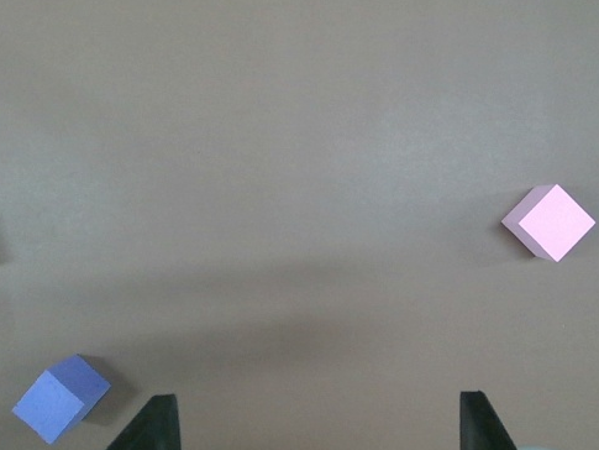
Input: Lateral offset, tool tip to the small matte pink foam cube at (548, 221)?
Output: right by 0.225m
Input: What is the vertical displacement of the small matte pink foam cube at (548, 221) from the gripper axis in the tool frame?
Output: up by 0.022m
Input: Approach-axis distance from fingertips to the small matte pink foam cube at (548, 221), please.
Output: about 0.352m
